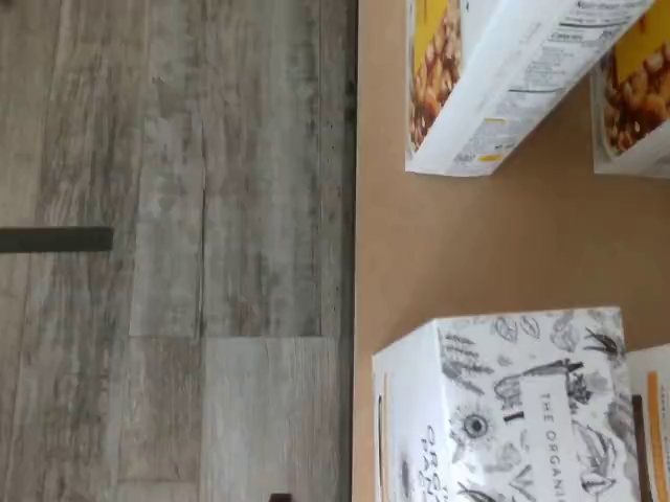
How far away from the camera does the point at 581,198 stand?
0.42 metres

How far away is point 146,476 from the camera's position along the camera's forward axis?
1.401 feet

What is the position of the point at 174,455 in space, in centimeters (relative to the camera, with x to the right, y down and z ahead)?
(-11.5, 13.1, 43.2)

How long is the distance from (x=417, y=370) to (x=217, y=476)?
0.25 metres

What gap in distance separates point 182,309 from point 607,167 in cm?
30.6

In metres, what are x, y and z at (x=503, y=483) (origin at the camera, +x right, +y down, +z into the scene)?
(0.049, 0.068, 0.196)

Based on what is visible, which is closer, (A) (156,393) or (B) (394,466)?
(B) (394,466)

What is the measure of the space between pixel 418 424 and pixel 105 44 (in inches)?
16.00

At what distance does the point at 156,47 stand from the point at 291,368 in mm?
272

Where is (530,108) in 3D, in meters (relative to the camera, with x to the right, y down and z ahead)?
(0.093, -0.077, 0.317)

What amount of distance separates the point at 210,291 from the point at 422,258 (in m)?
0.16

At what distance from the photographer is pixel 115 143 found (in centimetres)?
47.8

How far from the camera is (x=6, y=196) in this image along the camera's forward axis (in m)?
0.46

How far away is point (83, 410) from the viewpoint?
0.43 m

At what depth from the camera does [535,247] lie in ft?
1.35

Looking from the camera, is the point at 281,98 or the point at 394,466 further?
the point at 281,98

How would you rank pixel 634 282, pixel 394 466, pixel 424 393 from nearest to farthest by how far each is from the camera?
1. pixel 424 393
2. pixel 394 466
3. pixel 634 282

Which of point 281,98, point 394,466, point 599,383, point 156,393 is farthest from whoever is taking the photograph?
point 281,98

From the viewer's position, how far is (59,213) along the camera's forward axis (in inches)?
18.20

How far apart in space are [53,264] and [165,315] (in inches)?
3.45

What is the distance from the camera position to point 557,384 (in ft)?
0.67

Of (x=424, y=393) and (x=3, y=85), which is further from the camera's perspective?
(x=3, y=85)

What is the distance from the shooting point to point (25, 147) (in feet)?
1.55
